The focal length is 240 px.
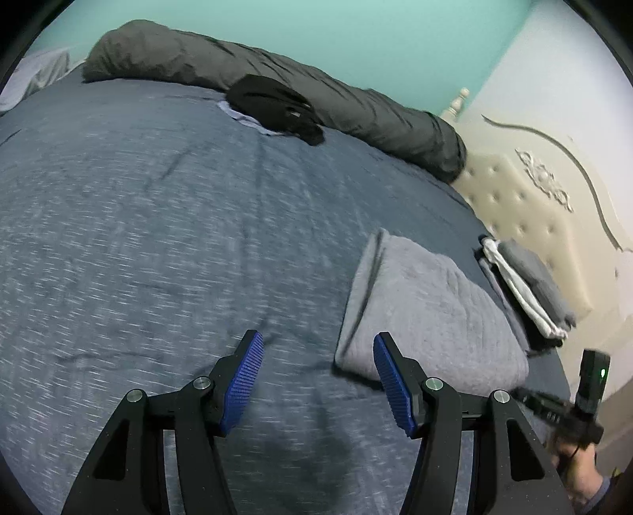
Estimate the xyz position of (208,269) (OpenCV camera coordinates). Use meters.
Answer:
(-0.117, 0.000, 0.243)

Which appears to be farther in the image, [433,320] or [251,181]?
[251,181]

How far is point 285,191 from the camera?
40.9 centimetres

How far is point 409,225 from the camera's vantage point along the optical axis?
0.568 m

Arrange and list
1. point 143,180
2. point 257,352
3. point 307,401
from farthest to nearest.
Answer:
point 143,180
point 307,401
point 257,352

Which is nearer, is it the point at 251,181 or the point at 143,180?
the point at 143,180

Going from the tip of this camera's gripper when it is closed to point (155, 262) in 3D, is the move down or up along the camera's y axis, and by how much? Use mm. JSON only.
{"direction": "up", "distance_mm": 43}

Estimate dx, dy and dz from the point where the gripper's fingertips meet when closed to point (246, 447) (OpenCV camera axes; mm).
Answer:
(-57, 109, 22)

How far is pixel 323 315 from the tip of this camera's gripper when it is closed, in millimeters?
151

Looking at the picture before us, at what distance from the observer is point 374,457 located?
182 mm

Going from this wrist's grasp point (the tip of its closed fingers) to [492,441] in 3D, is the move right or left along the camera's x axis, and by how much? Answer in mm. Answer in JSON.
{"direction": "right", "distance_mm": 53}

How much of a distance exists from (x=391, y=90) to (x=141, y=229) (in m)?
1.306

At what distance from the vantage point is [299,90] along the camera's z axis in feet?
2.359

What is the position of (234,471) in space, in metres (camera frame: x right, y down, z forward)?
(-0.065, 0.158, 0.134)

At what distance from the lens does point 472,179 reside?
95.3 centimetres

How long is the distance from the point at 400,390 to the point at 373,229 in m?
0.419

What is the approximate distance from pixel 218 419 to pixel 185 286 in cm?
19.2

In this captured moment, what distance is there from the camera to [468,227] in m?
0.799

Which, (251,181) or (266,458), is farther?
(251,181)

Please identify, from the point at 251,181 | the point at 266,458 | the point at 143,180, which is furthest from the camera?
the point at 251,181

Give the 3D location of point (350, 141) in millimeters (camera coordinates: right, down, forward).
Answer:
(123, -483, 826)

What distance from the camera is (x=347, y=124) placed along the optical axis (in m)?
0.835

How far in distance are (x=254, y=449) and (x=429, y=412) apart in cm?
16.1

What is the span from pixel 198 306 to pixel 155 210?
0.144 m

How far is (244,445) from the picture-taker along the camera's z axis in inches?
6.03

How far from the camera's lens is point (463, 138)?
1.003 meters

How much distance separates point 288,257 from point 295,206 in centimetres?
12.2
